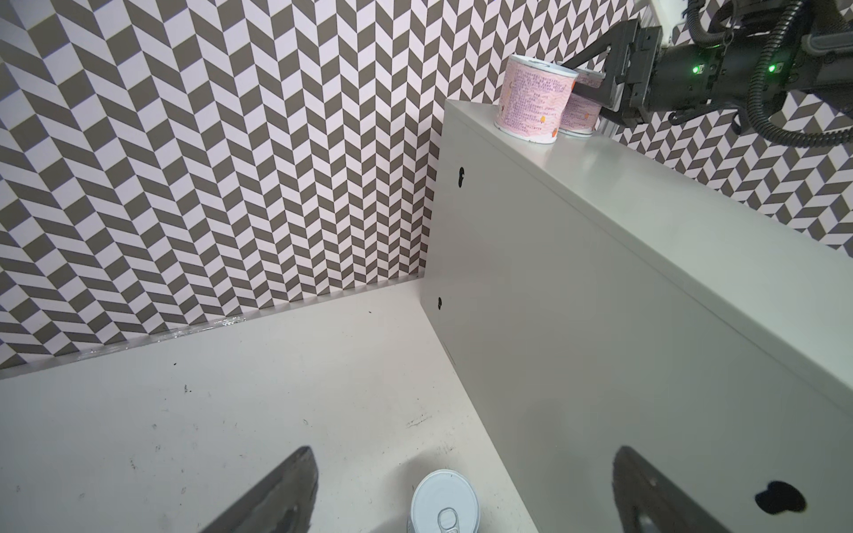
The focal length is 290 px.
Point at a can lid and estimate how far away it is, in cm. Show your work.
Position in the image: (445, 491)
Opposite edges: (412, 501), (477, 501)
Size in pixels = 477 - 412 = 65 px
Actual size ≈ 7.1 cm
Depth = focal length · actual size / size in pixels = 290 · 7.1 / 65 = 31.7 cm
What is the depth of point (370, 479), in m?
0.376
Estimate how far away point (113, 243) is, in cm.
40.1
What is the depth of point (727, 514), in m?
0.183
